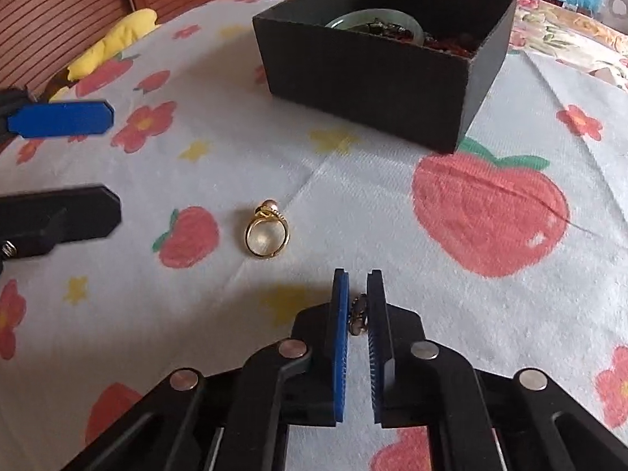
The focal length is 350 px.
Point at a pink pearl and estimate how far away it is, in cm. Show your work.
Location: (267, 236)
Endpoints: (253, 257), (280, 211)
Size in pixels = √((280 − 253)² + (257 − 211)²) = 53 px
True size ≈ 2.3 cm
Distance = focal length × true size ÷ size in pixels = 350 × 2.3 ÷ 53 = 15.2 cm
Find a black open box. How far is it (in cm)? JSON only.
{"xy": [388, 69], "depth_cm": 15.4}
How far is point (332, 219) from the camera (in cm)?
15.1
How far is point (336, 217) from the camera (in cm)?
15.2
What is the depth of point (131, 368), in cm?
10.7
